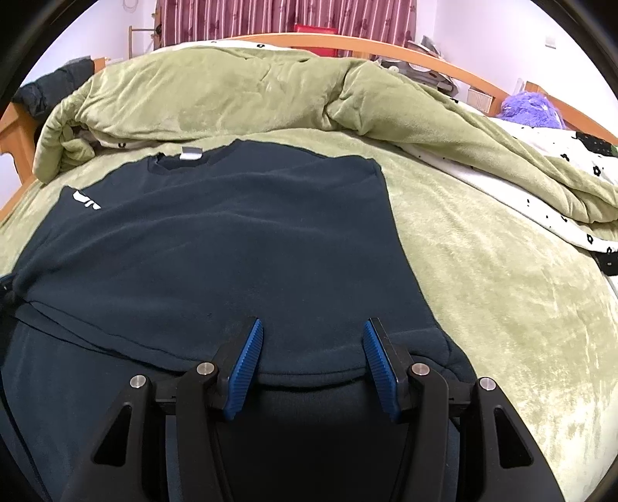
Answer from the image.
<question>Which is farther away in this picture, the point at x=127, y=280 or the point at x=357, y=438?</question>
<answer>the point at x=127, y=280</answer>
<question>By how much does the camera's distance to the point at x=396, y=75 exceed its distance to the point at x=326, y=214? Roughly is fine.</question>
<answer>174 millimeters</answer>
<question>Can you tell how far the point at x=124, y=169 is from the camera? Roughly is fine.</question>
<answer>290 millimeters</answer>
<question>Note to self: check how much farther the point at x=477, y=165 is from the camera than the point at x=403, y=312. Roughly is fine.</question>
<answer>159 millimeters</answer>
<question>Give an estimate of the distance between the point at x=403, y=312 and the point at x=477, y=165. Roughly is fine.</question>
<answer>333 millimeters</answer>
